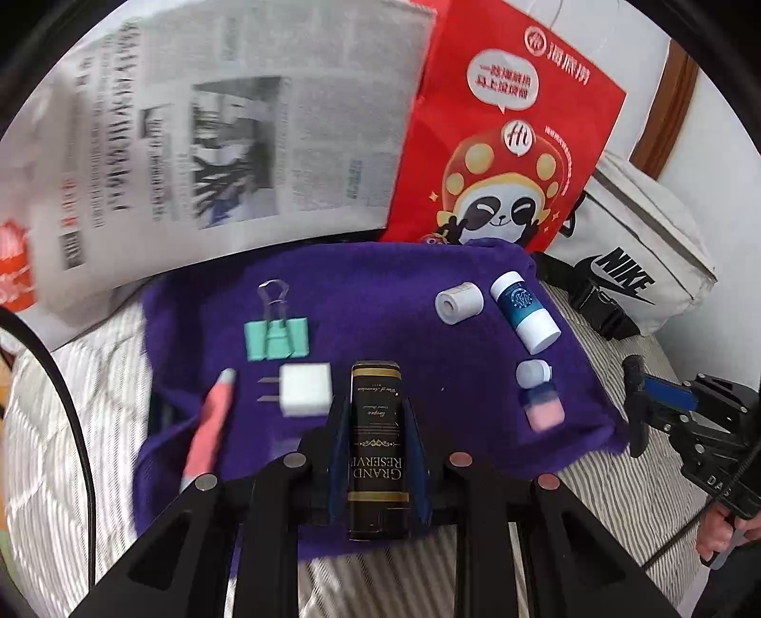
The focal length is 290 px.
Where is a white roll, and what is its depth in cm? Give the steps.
Location: (459, 303)
Edge pixels: (452, 287), (465, 319)
Size in pixels = sqrt((465 - 452)^2 + (319 - 287)^2) = 35 px
True size: about 2.8 cm
Distance = focal length * true size / size in pixels = 290 * 2.8 / 35 = 23.2 cm
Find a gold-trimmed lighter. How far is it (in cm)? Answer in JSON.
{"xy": [377, 447], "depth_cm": 11.0}
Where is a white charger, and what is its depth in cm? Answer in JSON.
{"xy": [306, 390], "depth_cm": 16.0}
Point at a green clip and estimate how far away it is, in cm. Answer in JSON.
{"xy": [277, 339], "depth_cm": 19.0}
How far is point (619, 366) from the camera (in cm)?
26.7
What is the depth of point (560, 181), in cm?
23.3
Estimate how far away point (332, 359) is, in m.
0.203
